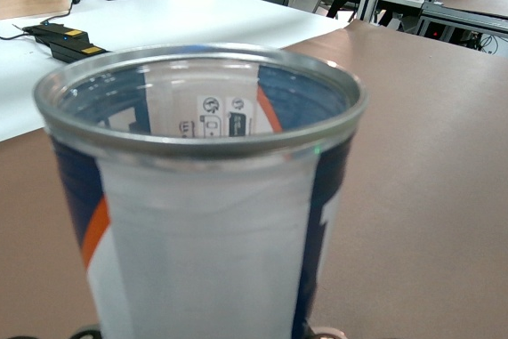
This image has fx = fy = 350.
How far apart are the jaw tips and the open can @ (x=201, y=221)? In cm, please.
The separation between the fingertips and the open can @ (x=201, y=221) measures 10.7 centimetres.
